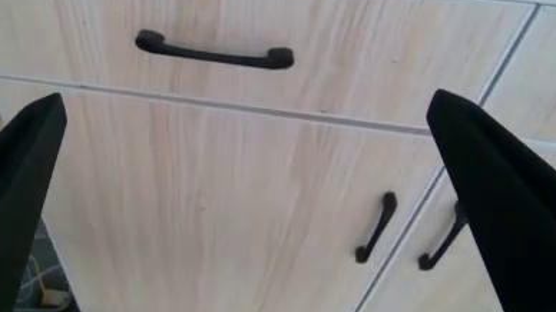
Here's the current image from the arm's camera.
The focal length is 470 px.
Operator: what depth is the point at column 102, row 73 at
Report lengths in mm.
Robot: 381 millimeters.
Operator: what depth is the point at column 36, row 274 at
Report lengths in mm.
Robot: 1127 millimeters.
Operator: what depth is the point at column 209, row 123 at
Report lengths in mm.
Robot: 424 millimeters.
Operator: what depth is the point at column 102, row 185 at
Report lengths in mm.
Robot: 511 millimeters.
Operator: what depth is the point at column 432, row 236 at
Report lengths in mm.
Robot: 560 millimeters.
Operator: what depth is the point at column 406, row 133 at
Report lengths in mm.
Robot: 427 millimeters.
